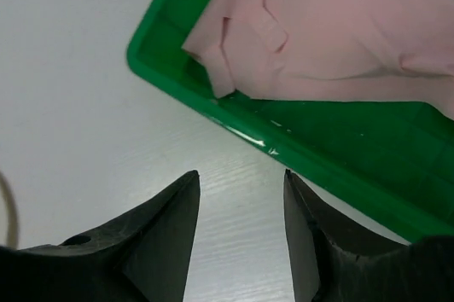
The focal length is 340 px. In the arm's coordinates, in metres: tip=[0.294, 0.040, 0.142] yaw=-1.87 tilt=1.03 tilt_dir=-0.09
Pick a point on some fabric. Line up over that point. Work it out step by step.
Fabric: at (314, 17)
Going straight down, the gripper lands at: (300, 180)
Offset right in the image ~ 0.018 m
Offset up in the image ~ 0.125 m
Image right, in the arm's axes = (cos(yaw), sin(yaw)) = (cos(-1.87), sin(-1.87)) = (-0.295, -0.956)
Image up, in the arm's axes = (-sin(yaw), cos(yaw)) = (0.956, -0.295)
Move = offset right * image right + offset up * image up = 0.018 * (-0.295, -0.956) + 0.125 * (0.956, -0.295) = (0.114, -0.054) m
New position = tip + move = (0.294, 0.040) + (0.114, -0.054) = (0.408, -0.014) m
Length of the move = sqrt(0.114**2 + (-0.054)**2) = 0.126 m
Already lined up (within 0.02 m)? 0.126 >= 0.02, so no
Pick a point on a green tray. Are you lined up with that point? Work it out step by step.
Green tray: at (409, 166)
Going straight down, the gripper lands at: (300, 180)
Offset right in the image ~ 0.082 m
Offset up in the image ~ 0.010 m
Image right, in the arm's axes = (cos(yaw), sin(yaw)) = (cos(-1.87), sin(-1.87)) = (-0.295, -0.956)
Image up, in the arm's axes = (-sin(yaw), cos(yaw)) = (0.956, -0.295)
Move = offset right * image right + offset up * image up = 0.082 * (-0.295, -0.956) + 0.010 * (0.956, -0.295) = (-0.015, -0.081) m
New position = tip + move = (0.294, 0.040) + (-0.015, -0.081) = (0.279, -0.041) m
Length of the move = sqrt((-0.015)**2 + (-0.081)**2) = 0.082 m
Lined up (within 0.02 m)? 0.082 >= 0.02, so no
